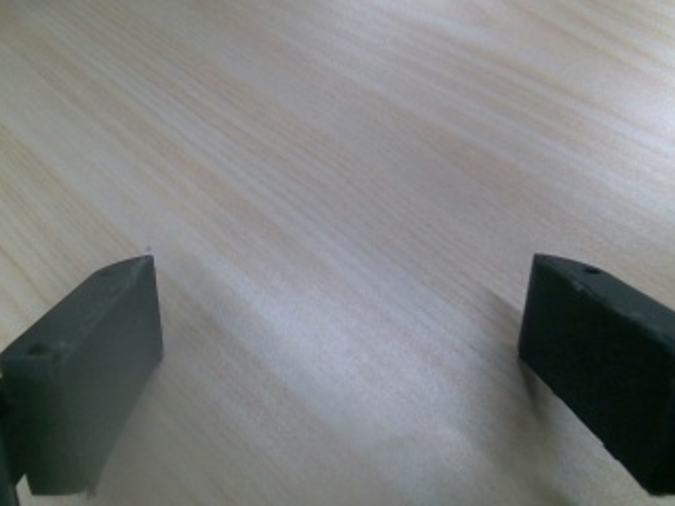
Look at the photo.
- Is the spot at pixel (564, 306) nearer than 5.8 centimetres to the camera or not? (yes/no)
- no
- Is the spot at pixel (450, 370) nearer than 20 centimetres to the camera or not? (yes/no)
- yes
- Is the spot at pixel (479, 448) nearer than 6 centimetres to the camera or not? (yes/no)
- no
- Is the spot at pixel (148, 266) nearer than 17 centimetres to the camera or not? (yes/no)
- yes
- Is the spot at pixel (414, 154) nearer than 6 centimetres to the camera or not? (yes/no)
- no
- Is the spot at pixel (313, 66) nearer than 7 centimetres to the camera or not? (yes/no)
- no
